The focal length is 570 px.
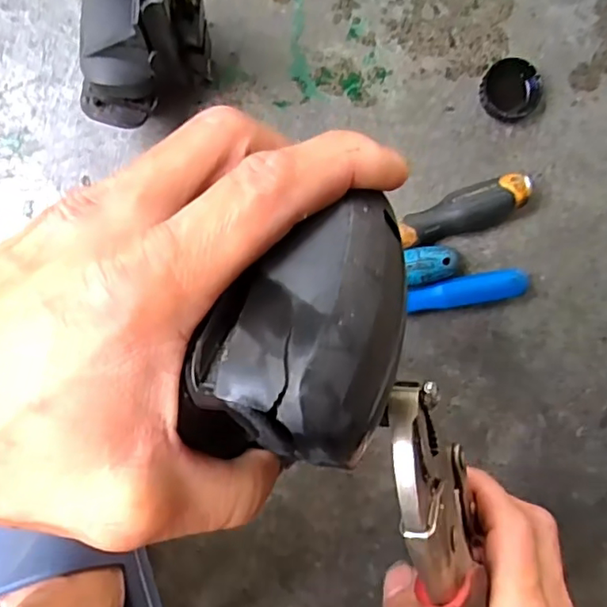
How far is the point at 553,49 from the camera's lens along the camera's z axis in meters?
0.445

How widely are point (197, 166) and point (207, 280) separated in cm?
3.9

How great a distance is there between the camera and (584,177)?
1.481 ft

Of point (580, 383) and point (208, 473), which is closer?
point (208, 473)

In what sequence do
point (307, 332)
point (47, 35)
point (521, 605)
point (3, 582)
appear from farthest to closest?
point (47, 35), point (3, 582), point (521, 605), point (307, 332)

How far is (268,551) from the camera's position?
459mm

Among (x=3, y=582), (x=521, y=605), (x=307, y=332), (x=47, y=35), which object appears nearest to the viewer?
(x=307, y=332)

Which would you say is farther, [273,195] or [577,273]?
[577,273]

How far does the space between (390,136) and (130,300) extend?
1.178 ft

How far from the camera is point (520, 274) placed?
0.432 meters

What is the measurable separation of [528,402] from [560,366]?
0.038 meters

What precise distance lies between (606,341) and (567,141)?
0.533 ft

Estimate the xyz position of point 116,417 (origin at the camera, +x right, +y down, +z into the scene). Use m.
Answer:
(-0.045, 0.027, 0.137)

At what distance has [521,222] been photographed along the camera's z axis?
1.485ft

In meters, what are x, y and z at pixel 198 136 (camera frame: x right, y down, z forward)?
(-0.029, -0.046, 0.158)

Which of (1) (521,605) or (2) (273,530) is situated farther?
(2) (273,530)

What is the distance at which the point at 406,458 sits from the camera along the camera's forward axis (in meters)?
0.186

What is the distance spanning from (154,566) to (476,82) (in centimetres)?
45.9

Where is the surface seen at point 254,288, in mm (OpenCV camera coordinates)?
(-13, -4, 146)

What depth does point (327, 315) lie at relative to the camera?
137 mm

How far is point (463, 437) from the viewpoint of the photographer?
0.462 meters

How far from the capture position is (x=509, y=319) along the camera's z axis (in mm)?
455

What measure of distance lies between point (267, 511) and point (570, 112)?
39.8 cm
